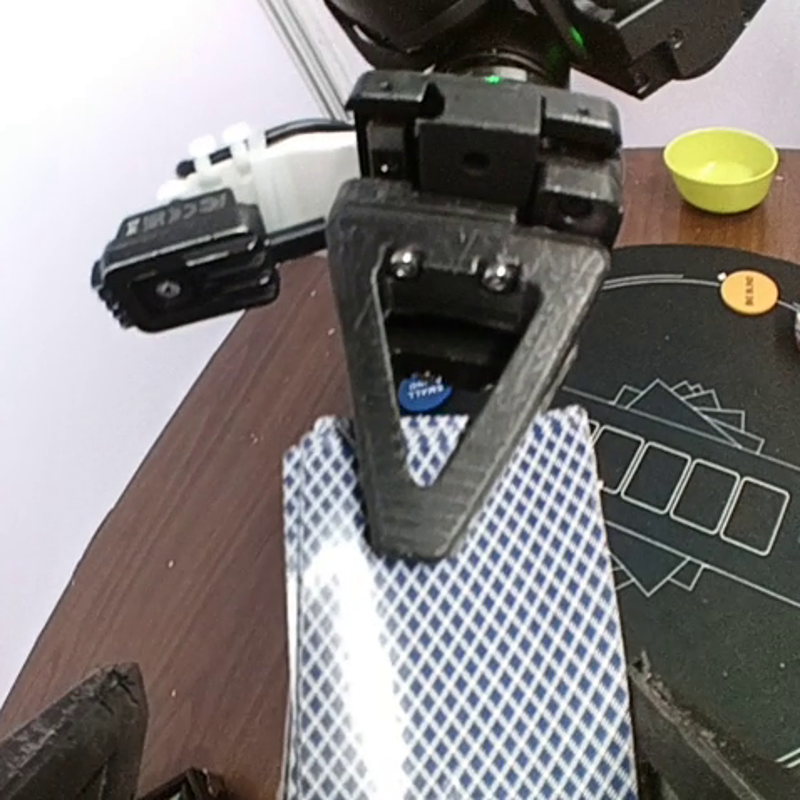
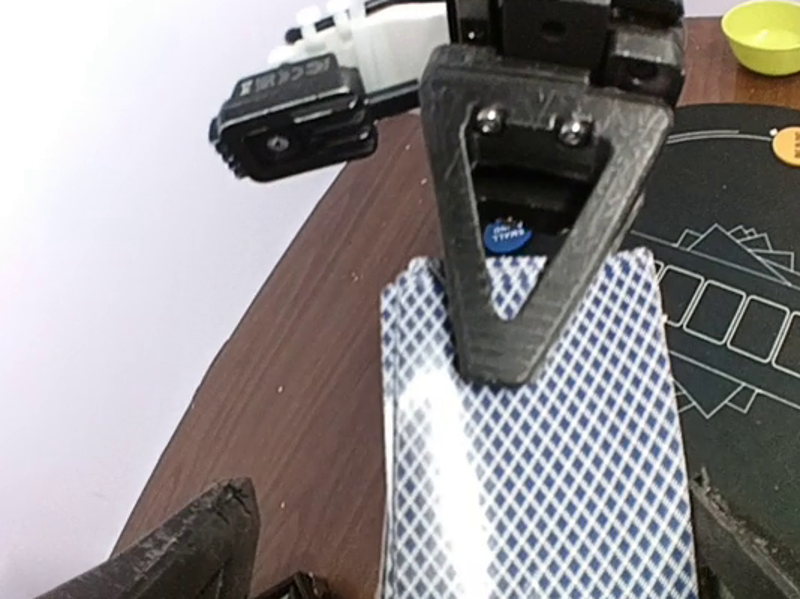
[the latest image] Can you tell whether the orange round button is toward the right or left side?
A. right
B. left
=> A
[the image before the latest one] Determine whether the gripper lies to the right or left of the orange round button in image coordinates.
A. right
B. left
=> B
